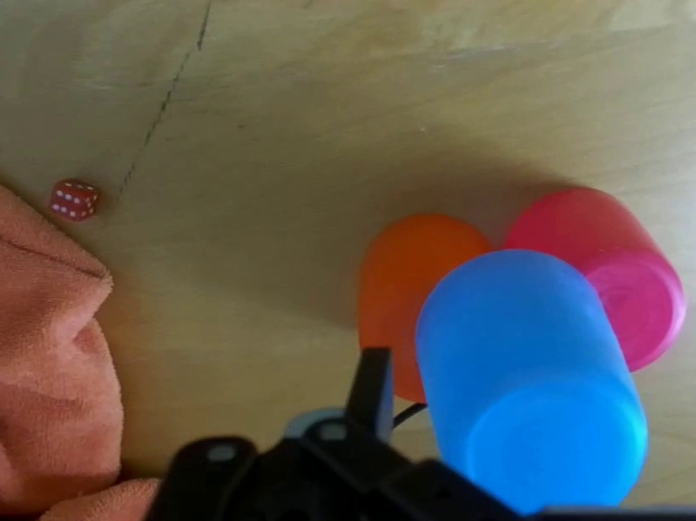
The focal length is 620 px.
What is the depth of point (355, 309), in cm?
33.2
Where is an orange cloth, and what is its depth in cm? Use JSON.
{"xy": [5, 337], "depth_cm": 28.9}
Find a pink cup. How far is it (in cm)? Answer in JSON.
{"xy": [641, 290], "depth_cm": 24.0}
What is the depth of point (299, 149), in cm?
30.3
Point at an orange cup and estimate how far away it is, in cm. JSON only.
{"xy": [401, 278], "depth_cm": 25.2}
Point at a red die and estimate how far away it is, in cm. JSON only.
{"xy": [74, 199], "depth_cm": 29.5}
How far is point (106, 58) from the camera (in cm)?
28.8
